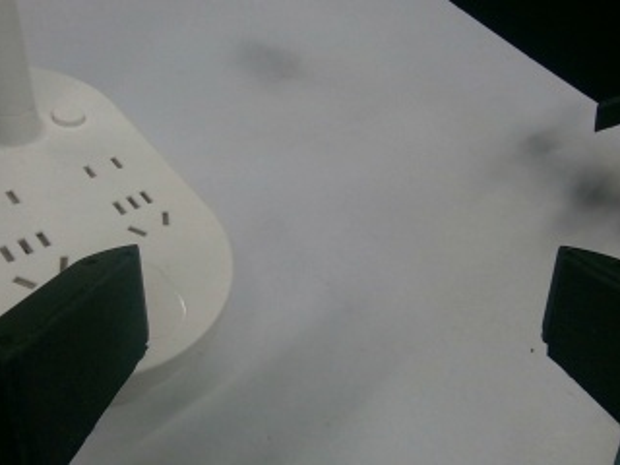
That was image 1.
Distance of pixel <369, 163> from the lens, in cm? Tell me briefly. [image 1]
30 cm from the camera.

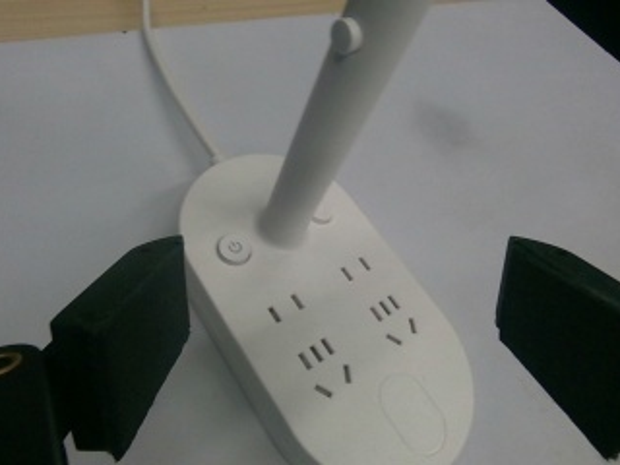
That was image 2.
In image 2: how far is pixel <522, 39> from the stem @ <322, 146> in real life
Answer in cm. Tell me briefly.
About 48 cm.

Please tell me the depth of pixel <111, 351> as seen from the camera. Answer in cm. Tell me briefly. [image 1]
Roughly 7 cm from the viewpoint.

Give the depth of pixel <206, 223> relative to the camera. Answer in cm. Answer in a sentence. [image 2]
It's 20 cm away.

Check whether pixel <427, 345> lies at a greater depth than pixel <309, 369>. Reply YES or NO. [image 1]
YES

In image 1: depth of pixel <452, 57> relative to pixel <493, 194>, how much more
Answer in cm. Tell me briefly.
14 cm farther.

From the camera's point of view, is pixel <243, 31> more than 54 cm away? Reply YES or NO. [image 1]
NO

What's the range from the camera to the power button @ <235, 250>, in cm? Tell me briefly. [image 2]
Roughly 19 cm from the viewpoint.

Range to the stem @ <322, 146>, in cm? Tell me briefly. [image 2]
Somewhere near 15 cm.

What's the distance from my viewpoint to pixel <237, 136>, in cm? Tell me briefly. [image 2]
Somewhere near 28 cm.

